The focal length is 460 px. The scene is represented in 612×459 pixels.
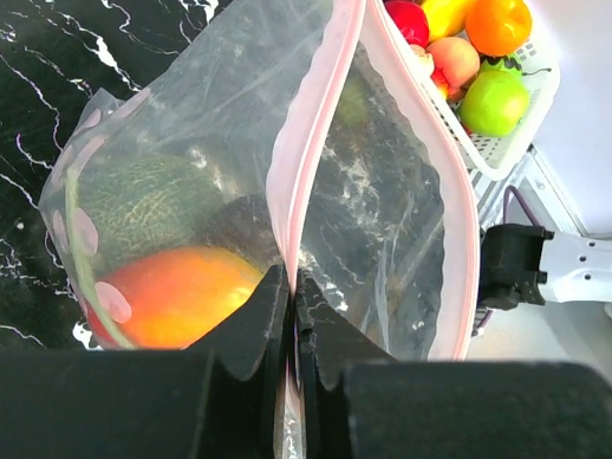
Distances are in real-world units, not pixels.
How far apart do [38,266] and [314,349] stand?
0.36 meters

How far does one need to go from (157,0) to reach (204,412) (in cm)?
49.1

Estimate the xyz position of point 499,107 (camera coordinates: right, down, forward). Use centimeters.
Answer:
(22.8, -14.5, 54.2)

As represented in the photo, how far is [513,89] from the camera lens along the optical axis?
21.33 inches

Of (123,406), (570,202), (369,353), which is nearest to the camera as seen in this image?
(123,406)

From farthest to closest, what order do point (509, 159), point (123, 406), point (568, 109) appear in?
point (568, 109) > point (509, 159) > point (123, 406)

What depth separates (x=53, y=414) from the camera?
31 millimetres

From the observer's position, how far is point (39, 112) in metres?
0.38

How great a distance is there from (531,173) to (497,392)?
2.639 ft

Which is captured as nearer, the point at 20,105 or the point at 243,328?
the point at 243,328

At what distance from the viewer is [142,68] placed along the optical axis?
0.43 m

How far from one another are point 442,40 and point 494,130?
12.9 cm

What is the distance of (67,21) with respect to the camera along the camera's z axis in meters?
0.39

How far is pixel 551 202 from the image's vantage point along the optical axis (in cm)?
77.2

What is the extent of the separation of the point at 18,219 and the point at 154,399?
39.5cm

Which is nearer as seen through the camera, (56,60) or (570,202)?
(56,60)

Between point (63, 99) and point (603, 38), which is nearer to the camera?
point (63, 99)

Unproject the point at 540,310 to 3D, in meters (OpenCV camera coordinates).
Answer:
(0.365, 0.126, 0.722)

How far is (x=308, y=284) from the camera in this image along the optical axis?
12.5cm

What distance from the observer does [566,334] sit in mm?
754

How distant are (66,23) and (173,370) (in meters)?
0.46

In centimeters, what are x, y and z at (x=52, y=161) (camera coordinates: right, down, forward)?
(-21.2, -5.7, 37.7)

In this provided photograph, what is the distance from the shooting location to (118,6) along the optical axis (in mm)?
419
